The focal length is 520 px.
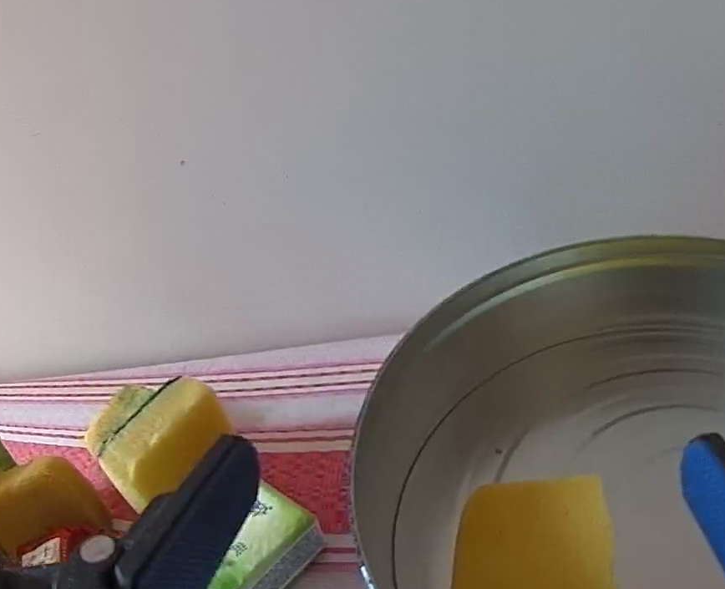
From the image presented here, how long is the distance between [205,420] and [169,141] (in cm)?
17.3

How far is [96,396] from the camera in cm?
35.0

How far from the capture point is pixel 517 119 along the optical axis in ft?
0.902

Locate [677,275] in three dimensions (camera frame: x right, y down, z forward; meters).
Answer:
(0.176, -0.011, 0.249)

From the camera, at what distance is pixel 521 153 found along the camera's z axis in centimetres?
28.5

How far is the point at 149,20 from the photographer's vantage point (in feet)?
0.862

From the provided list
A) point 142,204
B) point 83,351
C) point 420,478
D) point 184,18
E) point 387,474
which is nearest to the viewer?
point 387,474

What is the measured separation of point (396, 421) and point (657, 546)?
0.124 m

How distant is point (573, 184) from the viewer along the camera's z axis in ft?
0.954

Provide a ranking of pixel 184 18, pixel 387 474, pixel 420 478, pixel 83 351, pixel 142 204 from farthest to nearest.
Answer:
pixel 83 351 → pixel 142 204 → pixel 184 18 → pixel 420 478 → pixel 387 474

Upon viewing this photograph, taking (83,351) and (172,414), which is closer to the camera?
(172,414)

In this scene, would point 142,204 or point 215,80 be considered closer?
point 215,80

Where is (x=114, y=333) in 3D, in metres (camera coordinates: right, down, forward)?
(-0.201, 0.031, 0.377)

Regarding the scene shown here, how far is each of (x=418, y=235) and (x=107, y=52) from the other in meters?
0.239

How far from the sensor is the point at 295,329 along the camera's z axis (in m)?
0.359

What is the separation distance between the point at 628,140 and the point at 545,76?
0.222 feet

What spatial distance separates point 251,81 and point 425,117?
0.105 meters

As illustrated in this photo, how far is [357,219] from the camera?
0.315 m

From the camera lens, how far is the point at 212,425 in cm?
24.3

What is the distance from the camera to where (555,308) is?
26.0 cm

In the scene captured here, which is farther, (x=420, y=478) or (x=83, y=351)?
(x=83, y=351)

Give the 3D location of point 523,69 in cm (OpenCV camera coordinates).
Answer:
(8.7, -12.9, 26.1)

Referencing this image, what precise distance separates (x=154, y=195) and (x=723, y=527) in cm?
34.0
